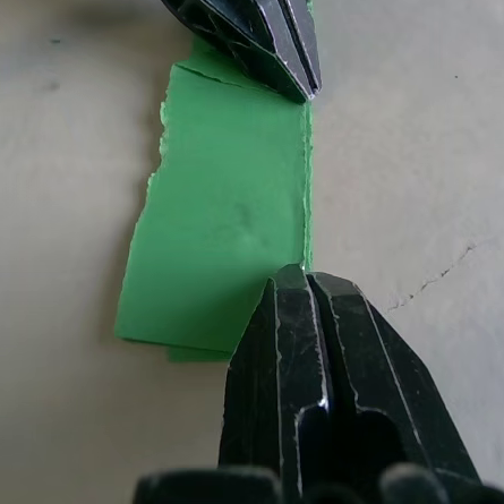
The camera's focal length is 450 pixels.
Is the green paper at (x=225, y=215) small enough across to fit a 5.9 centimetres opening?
Yes
